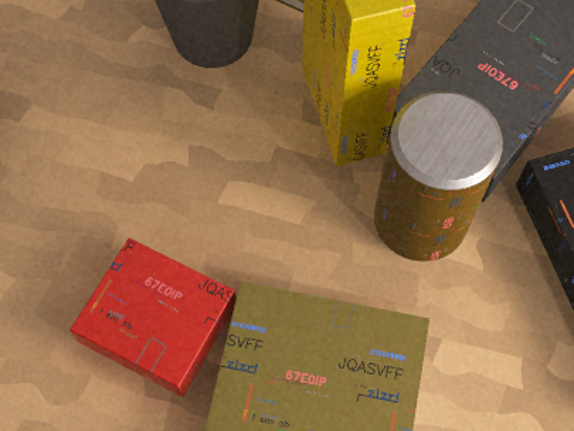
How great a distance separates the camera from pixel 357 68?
1.835 ft

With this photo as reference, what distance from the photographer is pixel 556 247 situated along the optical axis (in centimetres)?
62.6

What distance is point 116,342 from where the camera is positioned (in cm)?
59.0

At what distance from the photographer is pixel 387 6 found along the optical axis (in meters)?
0.52

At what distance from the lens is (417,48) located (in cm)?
71.4

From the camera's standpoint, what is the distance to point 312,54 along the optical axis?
0.65m

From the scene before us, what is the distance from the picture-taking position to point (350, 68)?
1.827 feet

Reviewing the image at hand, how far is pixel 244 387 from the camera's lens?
57.8 cm

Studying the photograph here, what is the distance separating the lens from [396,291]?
24.95 inches
